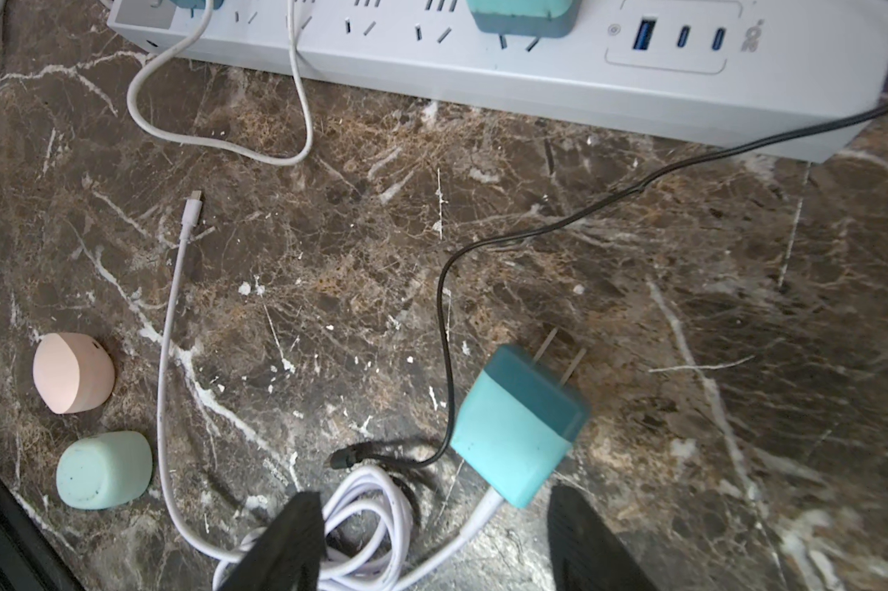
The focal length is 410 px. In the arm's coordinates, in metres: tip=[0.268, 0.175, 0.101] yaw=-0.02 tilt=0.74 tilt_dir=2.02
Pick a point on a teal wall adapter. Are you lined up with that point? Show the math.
Teal wall adapter: pixel (518, 428)
Going straight down, the gripper lands at: (501, 453)
Offset right in the image ~ 0.007 m
Offset up in the image ~ 0.009 m
Image right, in the arm's axes = (cos(yaw), sin(yaw)) = (cos(-0.02), sin(-0.02)) = (1.000, -0.020)
Image up, in the arm's axes = (-sin(yaw), cos(yaw)) = (0.020, 1.000)
Move = offset right * image right + offset up * image up = 0.007 * (1.000, -0.020) + 0.009 * (0.020, 1.000) = (0.007, 0.009) m
Goal = tip + move = (0.268, 0.175) + (0.007, 0.009) = (0.275, 0.184) m
Distance to move = sqrt(0.007**2 + 0.009**2) = 0.011 m
Lined up (within 0.02 m)? 0.011 < 0.02, so yes
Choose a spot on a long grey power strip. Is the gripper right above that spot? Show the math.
Long grey power strip: pixel (485, 55)
Going straight down, the gripper lands at: (501, 453)
Offset right in the image ~ -0.001 m
Offset up in the image ~ 0.152 m
Image right, in the arm's axes = (cos(yaw), sin(yaw)) = (cos(-0.02), sin(-0.02)) = (1.000, -0.020)
Image up, in the arm's axes = (-sin(yaw), cos(yaw)) = (0.020, 1.000)
Move = offset right * image right + offset up * image up = -0.001 * (1.000, -0.020) + 0.152 * (0.020, 1.000) = (0.002, 0.152) m
Goal = tip + move = (0.268, 0.175) + (0.002, 0.152) = (0.270, 0.327) m
Distance to move = sqrt(0.002**2 + 0.152**2) = 0.152 m
Lined up (within 0.02 m)? 0.152 >= 0.02, so no
